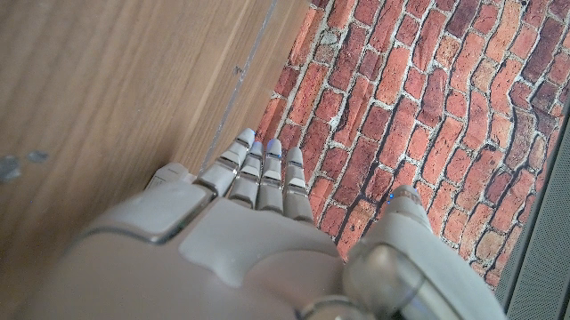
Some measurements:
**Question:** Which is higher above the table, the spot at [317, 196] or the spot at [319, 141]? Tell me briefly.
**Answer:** The spot at [317, 196] is higher.

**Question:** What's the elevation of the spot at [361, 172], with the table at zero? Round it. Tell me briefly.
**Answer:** Its height is 32 cm.

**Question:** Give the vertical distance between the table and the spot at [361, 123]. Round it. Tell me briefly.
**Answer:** It's 27 cm up.

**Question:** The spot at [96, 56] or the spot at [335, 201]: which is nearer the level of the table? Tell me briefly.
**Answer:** It's the spot at [96, 56].

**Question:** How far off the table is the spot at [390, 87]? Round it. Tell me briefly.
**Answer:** Its height is 31 cm.

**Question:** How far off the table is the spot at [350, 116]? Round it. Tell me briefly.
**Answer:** Its height is 23 cm.

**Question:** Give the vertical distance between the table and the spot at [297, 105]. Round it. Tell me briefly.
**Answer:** Its height is 8 cm.

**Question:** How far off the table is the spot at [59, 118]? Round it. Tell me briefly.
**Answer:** It's 0 cm up.

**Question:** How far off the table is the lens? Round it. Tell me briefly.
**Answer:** The camera is at 12 cm.

